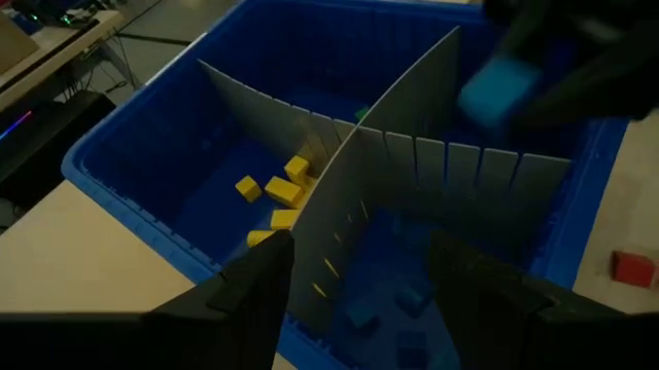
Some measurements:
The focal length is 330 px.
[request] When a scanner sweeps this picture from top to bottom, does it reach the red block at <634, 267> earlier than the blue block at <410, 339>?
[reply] yes
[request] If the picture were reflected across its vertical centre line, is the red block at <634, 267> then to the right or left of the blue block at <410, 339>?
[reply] left
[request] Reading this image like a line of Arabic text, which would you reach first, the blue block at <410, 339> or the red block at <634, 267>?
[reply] the red block
